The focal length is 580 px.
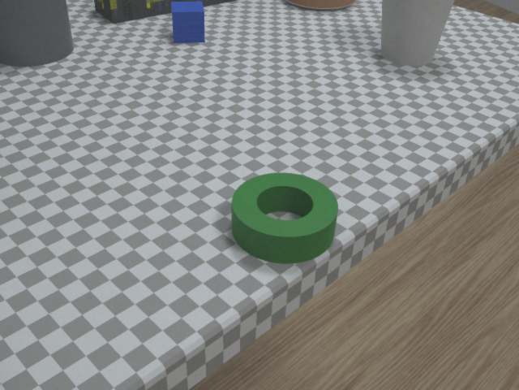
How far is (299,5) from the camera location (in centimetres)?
64.5

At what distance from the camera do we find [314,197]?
1.086ft

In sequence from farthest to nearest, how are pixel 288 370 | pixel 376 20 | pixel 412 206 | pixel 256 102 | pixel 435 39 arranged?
pixel 288 370 → pixel 376 20 → pixel 435 39 → pixel 256 102 → pixel 412 206

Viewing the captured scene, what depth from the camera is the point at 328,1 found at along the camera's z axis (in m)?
0.635

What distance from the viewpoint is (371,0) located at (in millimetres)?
682

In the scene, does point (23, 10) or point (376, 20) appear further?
point (376, 20)

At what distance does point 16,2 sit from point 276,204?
293 millimetres

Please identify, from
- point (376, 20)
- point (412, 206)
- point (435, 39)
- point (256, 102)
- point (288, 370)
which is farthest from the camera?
point (288, 370)

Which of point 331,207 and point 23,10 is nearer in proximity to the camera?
point 331,207

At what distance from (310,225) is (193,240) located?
67mm

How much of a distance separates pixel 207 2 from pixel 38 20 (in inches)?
8.37

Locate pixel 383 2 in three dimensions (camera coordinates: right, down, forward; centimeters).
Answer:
(11.1, -17.1, 51.8)

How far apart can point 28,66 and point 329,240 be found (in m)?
0.332

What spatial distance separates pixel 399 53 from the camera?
52.7cm

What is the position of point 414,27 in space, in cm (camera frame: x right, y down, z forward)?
(13.6, -14.6, 50.7)

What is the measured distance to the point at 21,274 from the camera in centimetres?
30.1

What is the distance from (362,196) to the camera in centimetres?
36.6

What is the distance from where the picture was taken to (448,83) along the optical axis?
50.5cm

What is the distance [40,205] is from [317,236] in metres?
0.168

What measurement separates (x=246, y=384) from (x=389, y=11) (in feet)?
3.044

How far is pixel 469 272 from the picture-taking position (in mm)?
1536

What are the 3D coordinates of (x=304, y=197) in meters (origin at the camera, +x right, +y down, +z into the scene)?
(0.026, 0.002, 0.338)
